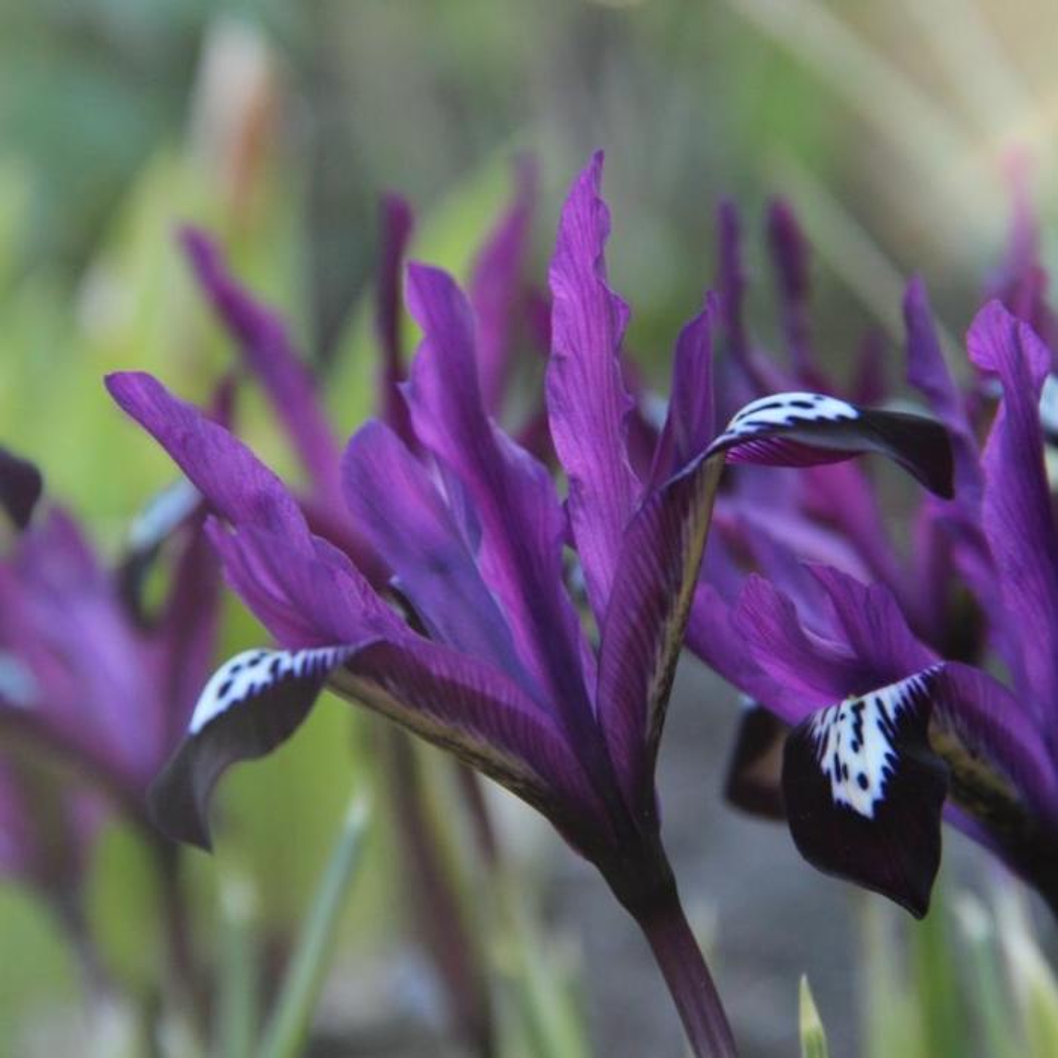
**From this vantage point, how far off is the upright purple petal @ [588, 384]?**
roughly 20.5 centimeters

**Please give distance of the upright purple petal @ [588, 384] from the spot at [597, 547].**
roughly 1.2 centimeters

**Pick the nearer of the spot at [351, 848] and the spot at [549, 664].**
the spot at [549, 664]

**From this vantage point, how far off is the spot at [597, 547]?**
roughly 20.7 centimeters

